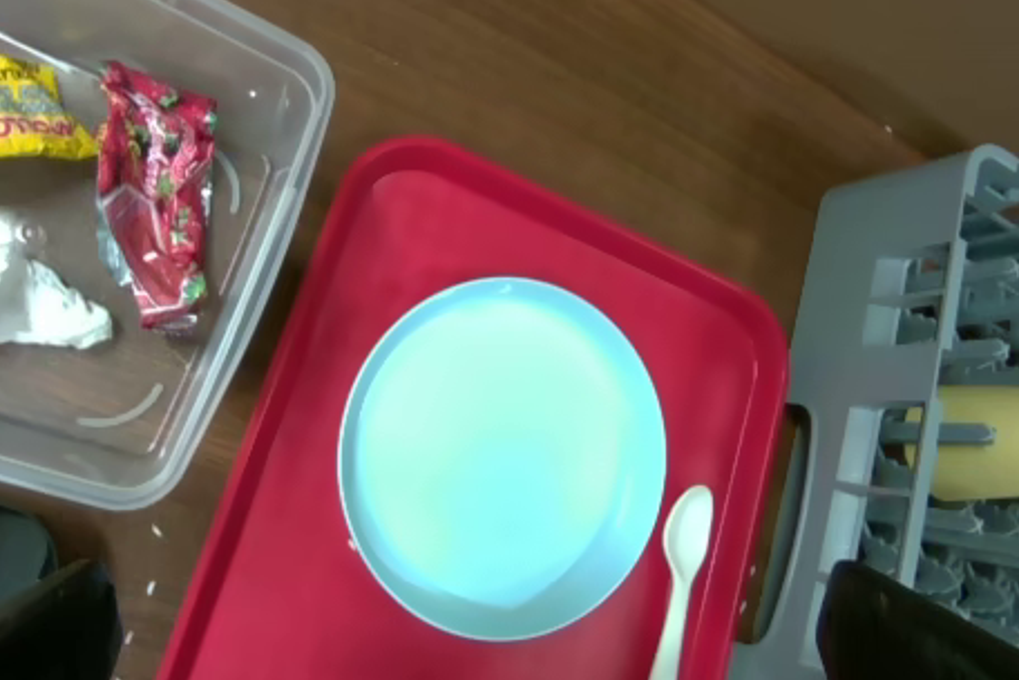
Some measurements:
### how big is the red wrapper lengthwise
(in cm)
Roughly 11cm

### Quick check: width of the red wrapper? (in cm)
Roughly 5cm

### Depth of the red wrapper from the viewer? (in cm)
Roughly 33cm

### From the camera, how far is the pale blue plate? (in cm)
Roughly 39cm

